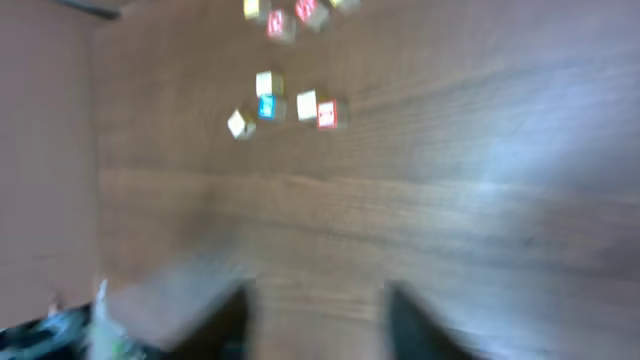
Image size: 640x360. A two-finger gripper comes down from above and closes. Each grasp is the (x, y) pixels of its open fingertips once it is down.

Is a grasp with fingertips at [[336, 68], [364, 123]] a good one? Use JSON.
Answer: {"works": false, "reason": "slips"}

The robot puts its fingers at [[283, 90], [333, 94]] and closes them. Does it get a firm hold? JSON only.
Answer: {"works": false, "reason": "blocked"}

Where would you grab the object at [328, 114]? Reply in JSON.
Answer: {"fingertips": [[315, 84], [339, 139]]}

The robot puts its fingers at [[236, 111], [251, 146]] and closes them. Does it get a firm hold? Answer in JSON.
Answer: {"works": true}

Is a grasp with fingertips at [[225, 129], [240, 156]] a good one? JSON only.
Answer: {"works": false, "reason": "misses"}

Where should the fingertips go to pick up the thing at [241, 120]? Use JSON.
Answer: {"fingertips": [[239, 107], [257, 140]]}

